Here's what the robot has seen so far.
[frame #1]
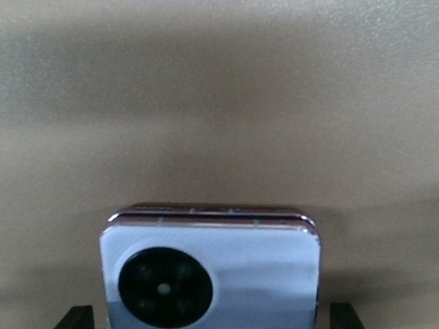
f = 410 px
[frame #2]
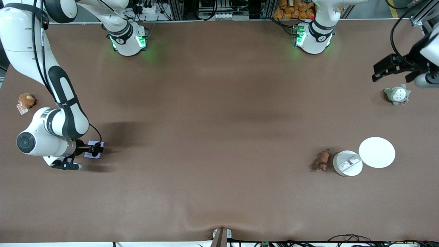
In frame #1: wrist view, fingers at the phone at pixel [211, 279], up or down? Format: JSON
{"answer": "up"}
